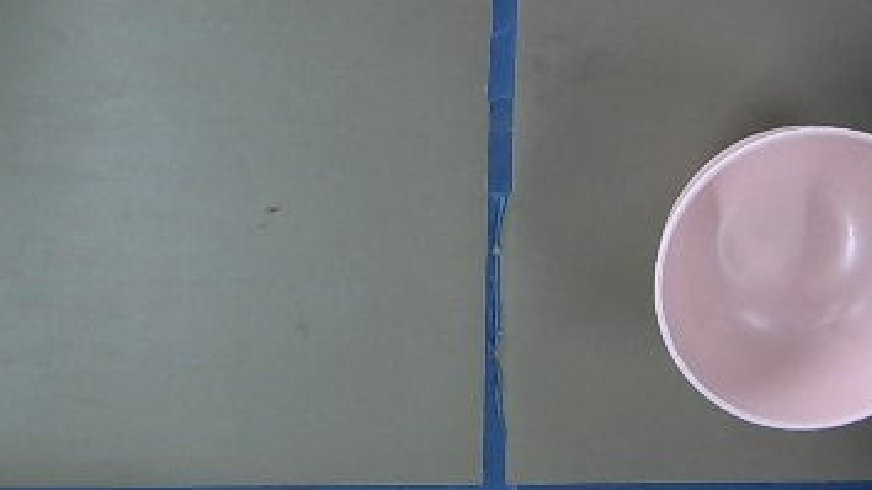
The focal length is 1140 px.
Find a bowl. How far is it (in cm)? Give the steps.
Location: (816, 257)
Edges: (812, 126), (812, 427)
Size in the image = 427 - 126 = 301 px
True size: about 11.5 cm
Depth = focal length * true size / size in the image = 1140 * 11.5 / 301 = 43.6 cm
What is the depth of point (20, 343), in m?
0.47
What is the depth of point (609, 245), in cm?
47.5
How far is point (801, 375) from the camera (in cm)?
45.6
